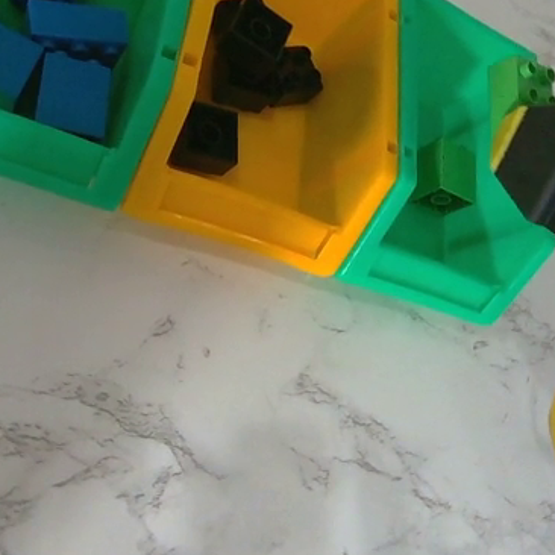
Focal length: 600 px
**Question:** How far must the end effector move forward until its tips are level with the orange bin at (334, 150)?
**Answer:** The orange bin at (334, 150) is 9.7 inches ahead.

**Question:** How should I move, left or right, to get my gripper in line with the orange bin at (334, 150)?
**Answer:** My answer: right.

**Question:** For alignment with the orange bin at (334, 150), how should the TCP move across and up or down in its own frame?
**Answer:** It's 1.7 inches to the right and 2.7 inches down in the gripper's frame.

